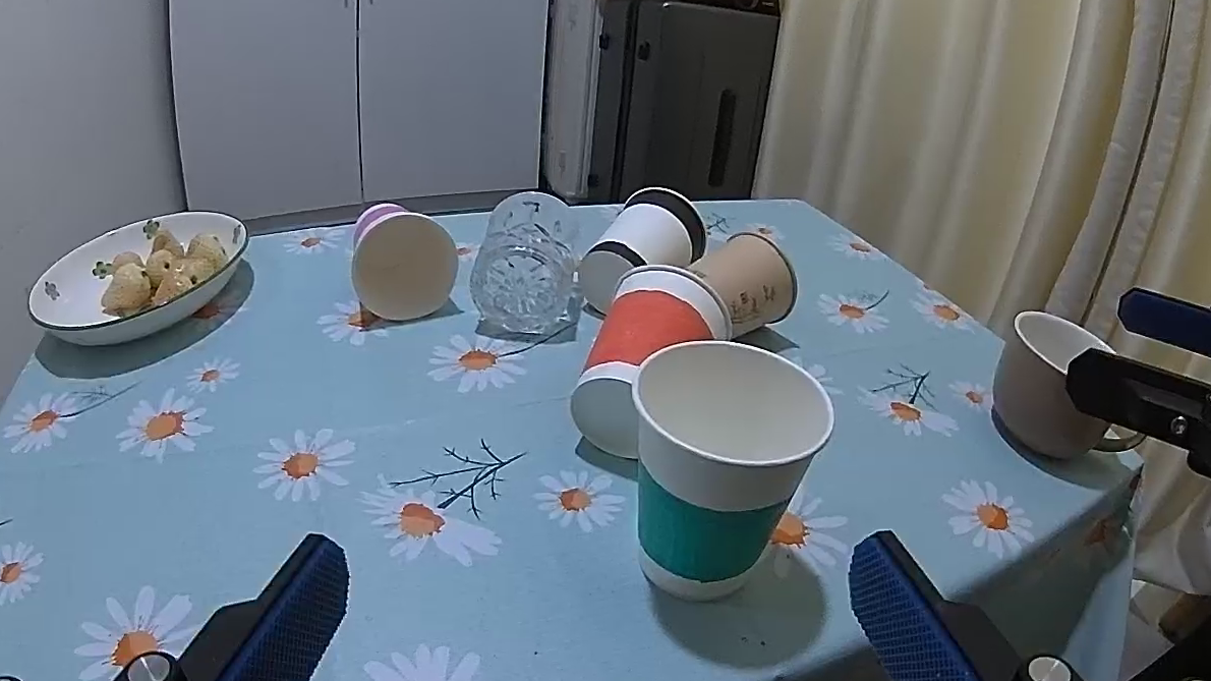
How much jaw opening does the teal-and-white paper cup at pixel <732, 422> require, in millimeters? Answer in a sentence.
To fit around the teal-and-white paper cup at pixel <732, 422>, the fingers should spread 61 millimeters.
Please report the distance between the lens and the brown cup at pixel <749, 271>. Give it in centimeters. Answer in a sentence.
From the viewpoint of this photo, the brown cup at pixel <749, 271> is 40.5 centimeters away.
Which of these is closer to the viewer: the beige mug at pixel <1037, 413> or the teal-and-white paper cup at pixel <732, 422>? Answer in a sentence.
Of the beige mug at pixel <1037, 413> and the teal-and-white paper cup at pixel <732, 422>, the lower depth value goes to the teal-and-white paper cup.
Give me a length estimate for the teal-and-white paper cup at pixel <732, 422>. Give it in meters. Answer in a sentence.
Based on the photo, the length of the teal-and-white paper cup at pixel <732, 422> is estimated at 0.103 meters.
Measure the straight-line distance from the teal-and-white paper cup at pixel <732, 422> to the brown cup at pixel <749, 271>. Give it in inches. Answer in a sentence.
In the real scene, the teal-and-white paper cup at pixel <732, 422> and the brown cup at pixel <749, 271> are separated by 6.9 inches, point to point.
